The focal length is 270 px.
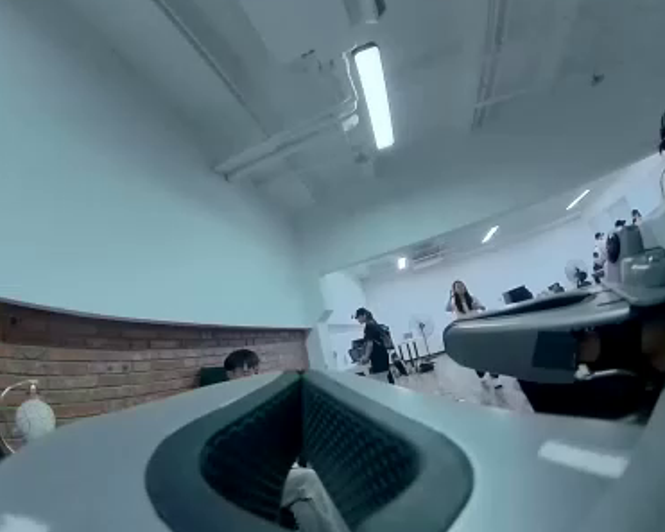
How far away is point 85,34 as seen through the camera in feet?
2.856

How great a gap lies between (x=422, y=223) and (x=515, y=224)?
3.174 metres

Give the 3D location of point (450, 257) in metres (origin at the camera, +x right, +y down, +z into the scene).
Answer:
(2.585, -0.168, 5.759)

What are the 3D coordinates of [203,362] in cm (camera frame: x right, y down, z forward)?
(-83.5, 65.6, 163.2)

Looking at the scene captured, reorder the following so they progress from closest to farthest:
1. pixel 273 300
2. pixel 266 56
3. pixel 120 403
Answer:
pixel 120 403
pixel 266 56
pixel 273 300

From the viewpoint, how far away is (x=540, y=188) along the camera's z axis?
3.097 m

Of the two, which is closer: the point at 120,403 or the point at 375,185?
the point at 120,403

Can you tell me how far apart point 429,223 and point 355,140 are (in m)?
1.484

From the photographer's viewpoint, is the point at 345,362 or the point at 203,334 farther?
the point at 345,362

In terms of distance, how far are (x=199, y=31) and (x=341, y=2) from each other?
1.014 m

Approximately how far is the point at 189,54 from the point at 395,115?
2.239 meters

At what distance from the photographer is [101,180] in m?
1.026

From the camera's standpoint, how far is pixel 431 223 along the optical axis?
3406 mm

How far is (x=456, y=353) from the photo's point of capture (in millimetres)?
136

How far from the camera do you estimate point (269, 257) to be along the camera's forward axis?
2.795 meters

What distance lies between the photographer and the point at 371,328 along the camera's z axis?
13.243ft

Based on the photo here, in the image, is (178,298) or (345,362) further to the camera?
(345,362)

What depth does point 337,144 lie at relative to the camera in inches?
108.60

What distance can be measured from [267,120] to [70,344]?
234.6 cm

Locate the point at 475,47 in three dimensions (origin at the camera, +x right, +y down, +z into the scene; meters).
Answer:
(1.485, -2.107, 2.062)

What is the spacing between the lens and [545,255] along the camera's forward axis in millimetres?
5119

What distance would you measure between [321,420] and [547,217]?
6.832m

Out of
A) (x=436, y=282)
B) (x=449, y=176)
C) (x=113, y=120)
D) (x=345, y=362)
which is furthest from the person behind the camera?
(x=436, y=282)
